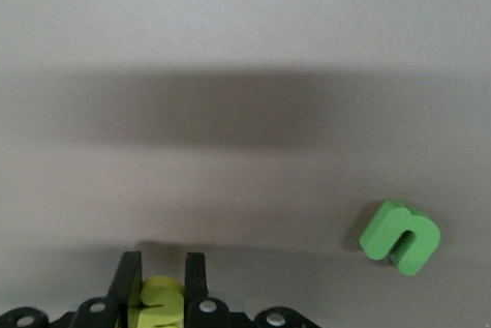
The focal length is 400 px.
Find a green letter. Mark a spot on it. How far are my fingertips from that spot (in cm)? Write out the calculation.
Where the fingertips would meet: at (162, 276), depth ≈ 16.4 cm
Green letter: at (400, 236), depth ≈ 16.0 cm
Ahead = object depth - fingertip depth = 16.0 - 16.4 = -0.4 cm
Right of the fingertips ≈ 9.6 cm
Down from the fingertips ≈ -1.7 cm
Total distance = √(ahead² + right² + down²) = √((-0.4)² + 9.6² + (-1.7)²) = 9.8 cm
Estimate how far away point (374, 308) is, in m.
0.167
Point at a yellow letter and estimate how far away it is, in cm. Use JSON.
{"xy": [160, 311], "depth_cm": 14.8}
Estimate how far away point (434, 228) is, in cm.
15.3
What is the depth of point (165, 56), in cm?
14.9
